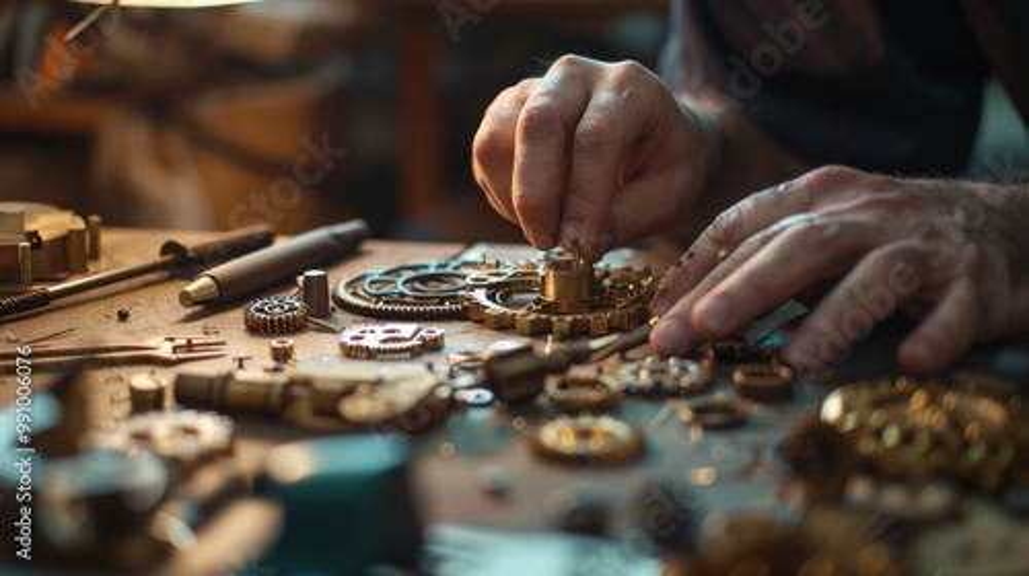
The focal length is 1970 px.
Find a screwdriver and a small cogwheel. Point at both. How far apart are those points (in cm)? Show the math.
Screwdriver: pixel (536, 365), depth ≈ 74.7 cm
Small cogwheel: pixel (175, 435), depth ≈ 70.0 cm
Offset in the image plane ≈ 13.0 cm
Depth offset = 74.7 - 70.0 = 4.7 cm
Straight-line distance = √(offset in the image plane² + depth offset²) = √(13.0² + 4.7²) = 13.8 cm
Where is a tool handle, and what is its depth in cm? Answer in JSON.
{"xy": [287, 258], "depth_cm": 95.0}
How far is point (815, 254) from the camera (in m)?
0.802
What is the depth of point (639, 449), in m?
0.699
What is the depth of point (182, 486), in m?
0.675
